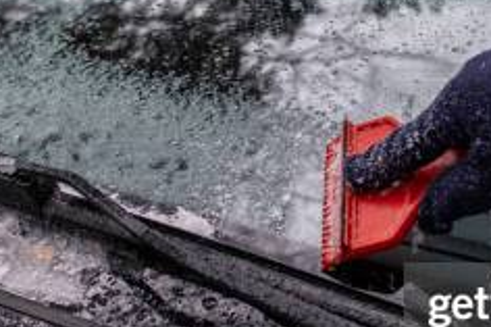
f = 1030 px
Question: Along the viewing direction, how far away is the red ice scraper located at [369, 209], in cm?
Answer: 63 cm.

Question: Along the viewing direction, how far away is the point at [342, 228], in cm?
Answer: 61 cm.

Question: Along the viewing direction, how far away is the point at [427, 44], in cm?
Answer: 71 cm.

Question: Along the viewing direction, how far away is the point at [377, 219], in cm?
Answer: 62 cm.

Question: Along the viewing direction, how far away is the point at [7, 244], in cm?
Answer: 66 cm.

